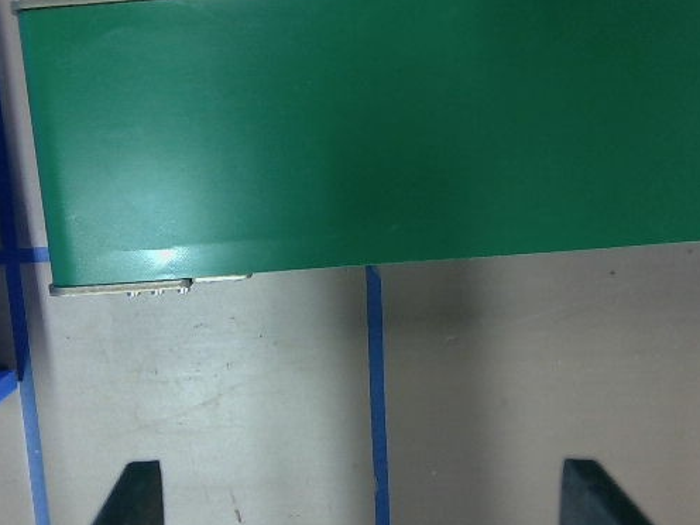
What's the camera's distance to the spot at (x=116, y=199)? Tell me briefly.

It's 353 mm away.

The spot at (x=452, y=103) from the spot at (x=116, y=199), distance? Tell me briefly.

Somewhere around 191 mm.

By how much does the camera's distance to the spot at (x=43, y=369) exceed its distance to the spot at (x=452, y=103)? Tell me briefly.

The spot at (x=43, y=369) sits 82 mm further back.

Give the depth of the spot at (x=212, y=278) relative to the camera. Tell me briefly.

It's about 363 mm away.

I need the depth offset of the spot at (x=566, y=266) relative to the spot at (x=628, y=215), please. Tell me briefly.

The gap is 74 mm.

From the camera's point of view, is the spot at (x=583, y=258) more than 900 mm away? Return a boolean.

False

